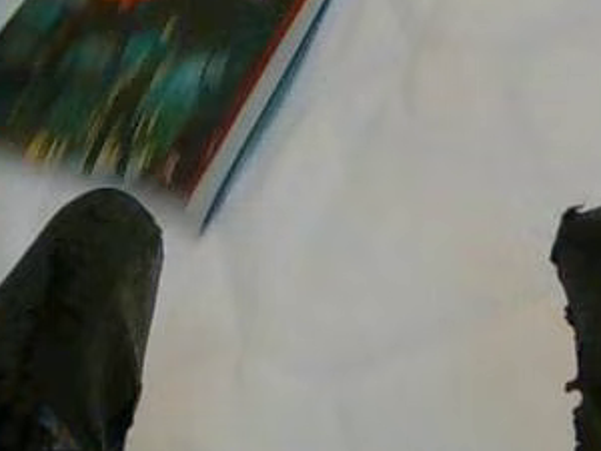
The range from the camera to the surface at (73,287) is 8.0 cm.
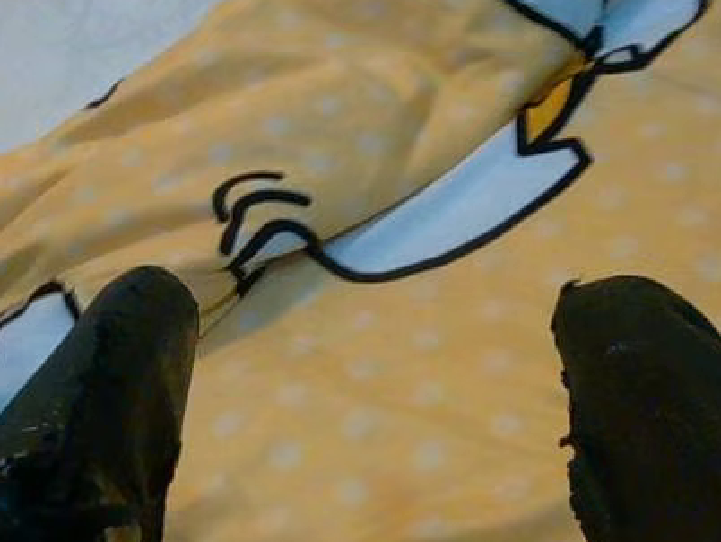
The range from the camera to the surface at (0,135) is 53.9 cm.
